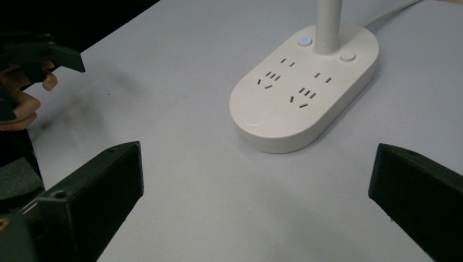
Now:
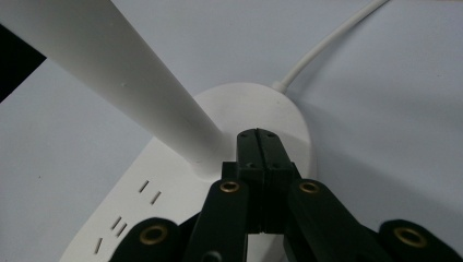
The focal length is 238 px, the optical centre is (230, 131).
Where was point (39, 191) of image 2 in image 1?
[177, 76]
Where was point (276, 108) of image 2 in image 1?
[362, 33]
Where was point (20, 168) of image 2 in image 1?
[154, 64]
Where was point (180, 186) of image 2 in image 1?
[308, 59]
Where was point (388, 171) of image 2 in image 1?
[411, 71]
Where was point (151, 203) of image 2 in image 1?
[290, 66]
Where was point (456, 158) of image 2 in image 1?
[446, 67]
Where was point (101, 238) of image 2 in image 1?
[259, 79]
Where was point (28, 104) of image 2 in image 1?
[148, 29]
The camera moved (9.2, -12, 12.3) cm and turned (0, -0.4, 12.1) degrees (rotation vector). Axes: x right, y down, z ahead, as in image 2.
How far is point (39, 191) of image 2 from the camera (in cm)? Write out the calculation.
Same point in image 1: (177, 76)
Lens distortion: small
Without the rotation = (177, 76) rotated by (0, 0.4, -12.1) degrees = (168, 88)
Shift in x = 168 - 39 = 129 px
Pixels from centre = 168 - 230 = -62 px
Depth = (focal length * move right - pixels from centre * move ahead) / shift = (238 * 9.2 - (-62) * 12.3) / 129 = (2189.6 - (-762.6)) / 129 = 2952.2 / 129 = 22.9 cm
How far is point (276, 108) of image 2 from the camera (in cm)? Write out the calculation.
Same point in image 1: (362, 33)
Lens distortion: small
Without the rotation = (362, 33) rotated by (0, 0.4, -12.1) degrees = (341, 7)
Shift in y = 7 - 108 = -101 px
Pixels from centre = 7 - 131 = -124 px
Depth = (focal length * move down - pixels from centre * move ahead) / shift = (238 * (-12) - (-124) * 12.3) / (-101) = (-2856 - (-1525.2)) / (-101) = -1330.8 / (-101) = 13.2 cm
